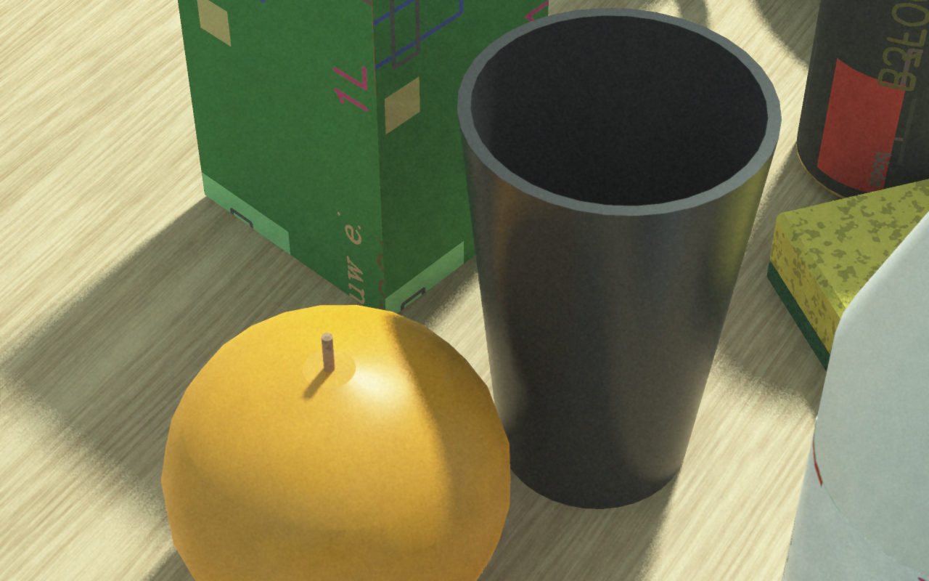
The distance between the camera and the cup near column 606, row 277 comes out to 15.3 in.
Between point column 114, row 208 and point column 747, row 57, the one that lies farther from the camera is point column 114, row 208.
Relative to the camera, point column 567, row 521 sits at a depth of 18.1 in.
